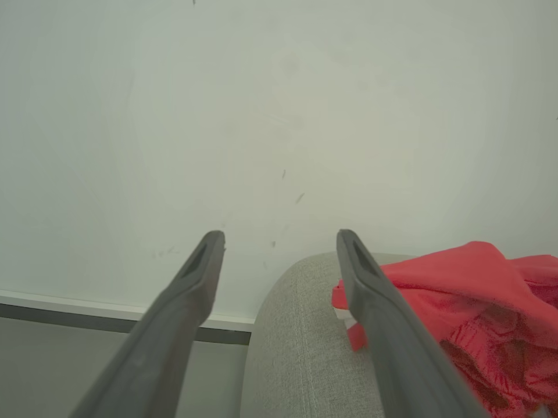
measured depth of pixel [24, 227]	0.470 metres
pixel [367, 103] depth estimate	0.402 metres
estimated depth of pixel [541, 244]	0.482 metres
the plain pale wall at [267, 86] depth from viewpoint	0.396 metres
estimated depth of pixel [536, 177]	0.437 metres
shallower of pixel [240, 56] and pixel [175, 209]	pixel [240, 56]
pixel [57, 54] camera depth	0.381 metres
